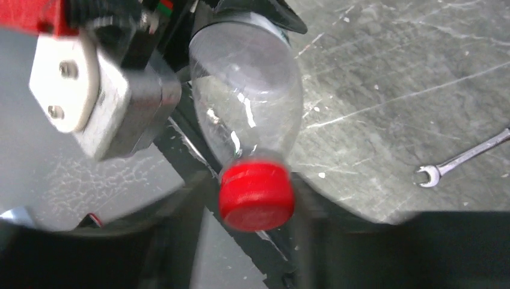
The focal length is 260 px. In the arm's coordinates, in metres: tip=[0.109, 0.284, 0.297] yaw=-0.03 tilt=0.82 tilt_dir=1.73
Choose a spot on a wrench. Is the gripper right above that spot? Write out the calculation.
Wrench: at (436, 171)
Where the gripper would land: (249, 176)
Gap right in the image ≈ 0.219 m
Gap up in the image ≈ -0.040 m
Image right, in the arm's axes = (cos(yaw), sin(yaw)) = (cos(-0.03), sin(-0.03)) = (1.000, -0.030)
Image up, in the arm's axes = (-sin(yaw), cos(yaw)) = (0.030, 1.000)
Move = gap right × image right + gap up × image up = 0.219 × (1.000, -0.030) + (-0.040) × (0.030, 1.000) = (0.218, -0.047) m
Goal = tip + move = (0.109, 0.284) + (0.218, -0.047) = (0.327, 0.237) m
Distance to move = √(0.218² + (-0.047)²) = 0.223 m
Lined up (within 0.02 m)? 0.223 ≥ 0.02, so no
